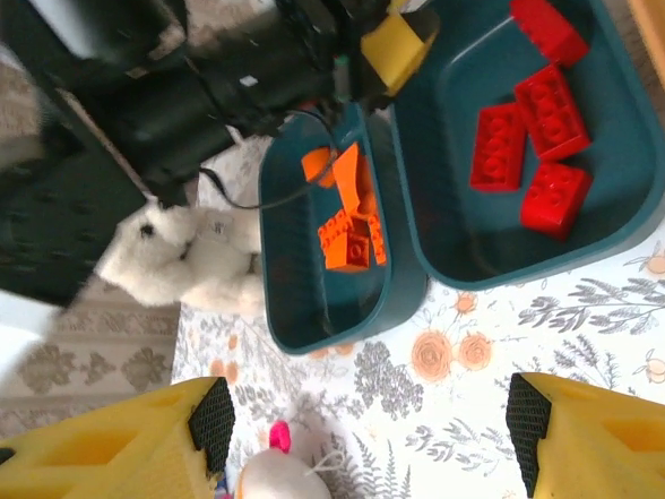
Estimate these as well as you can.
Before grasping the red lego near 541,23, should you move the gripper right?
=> Yes
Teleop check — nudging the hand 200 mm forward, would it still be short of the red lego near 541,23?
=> Yes
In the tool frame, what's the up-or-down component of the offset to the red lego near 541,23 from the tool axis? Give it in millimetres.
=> Go 71 mm up.
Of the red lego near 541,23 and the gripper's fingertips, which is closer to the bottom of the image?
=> The gripper's fingertips are nearer the bottom of the image than the red lego near 541,23.
